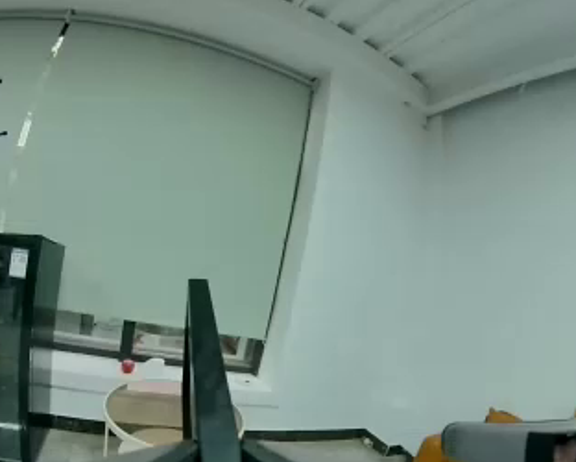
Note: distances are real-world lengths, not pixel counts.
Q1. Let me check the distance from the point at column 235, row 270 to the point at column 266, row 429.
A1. ~3 feet

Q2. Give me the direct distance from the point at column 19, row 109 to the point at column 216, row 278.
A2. approx 5 feet

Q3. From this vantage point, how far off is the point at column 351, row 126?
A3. It's roughly 6 feet from the lens.

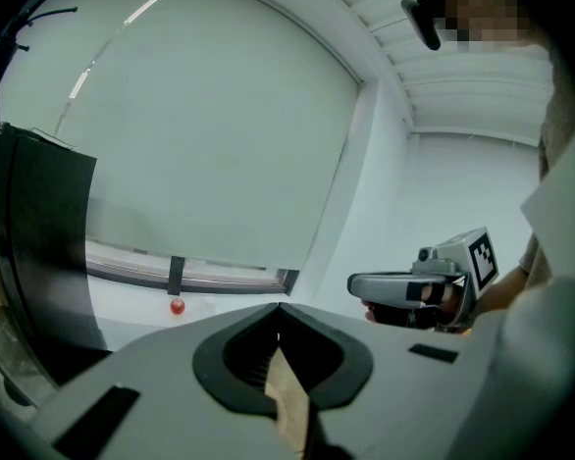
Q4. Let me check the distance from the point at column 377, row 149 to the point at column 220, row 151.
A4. ~4 feet

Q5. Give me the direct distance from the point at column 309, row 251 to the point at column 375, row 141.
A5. approx 3 feet

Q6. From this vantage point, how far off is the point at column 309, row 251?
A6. It's roughly 4 feet from the lens.

